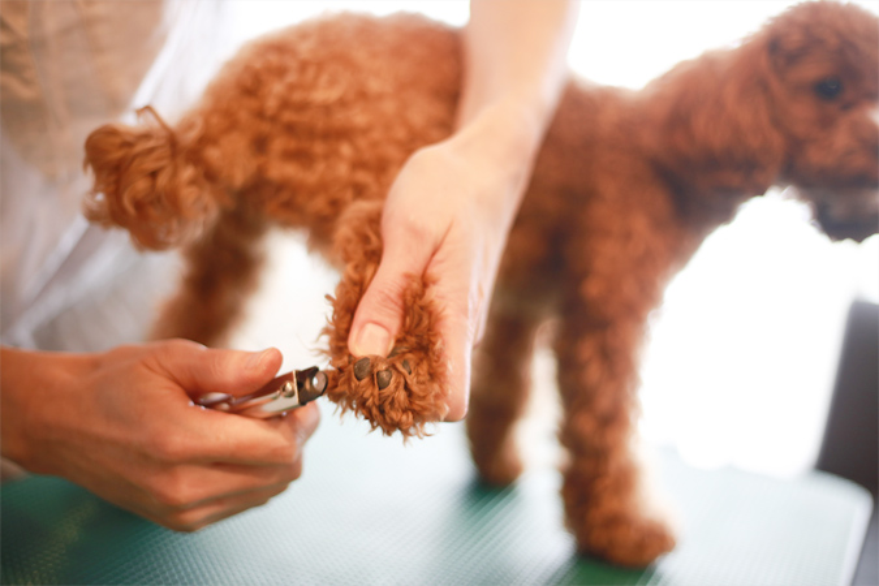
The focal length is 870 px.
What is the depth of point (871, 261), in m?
0.70
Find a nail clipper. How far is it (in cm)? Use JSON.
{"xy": [271, 395], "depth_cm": 47.0}
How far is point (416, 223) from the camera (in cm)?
47.7
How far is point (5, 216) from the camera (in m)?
0.59
